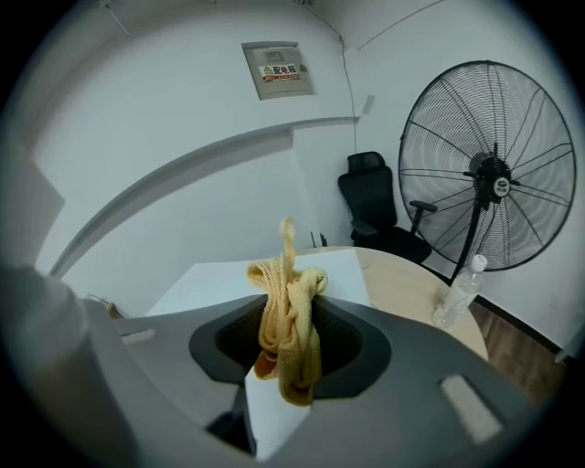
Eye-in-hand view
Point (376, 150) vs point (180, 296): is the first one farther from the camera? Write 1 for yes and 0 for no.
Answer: 1
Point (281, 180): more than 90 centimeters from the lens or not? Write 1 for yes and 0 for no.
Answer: 1
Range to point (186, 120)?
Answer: About 59.9 centimeters
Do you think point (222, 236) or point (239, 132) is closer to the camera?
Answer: Point (239, 132)
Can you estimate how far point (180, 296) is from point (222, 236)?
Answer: About 85.5 centimeters
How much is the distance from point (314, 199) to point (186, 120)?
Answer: About 109.2 centimeters
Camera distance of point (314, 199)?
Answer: About 112.7 centimeters
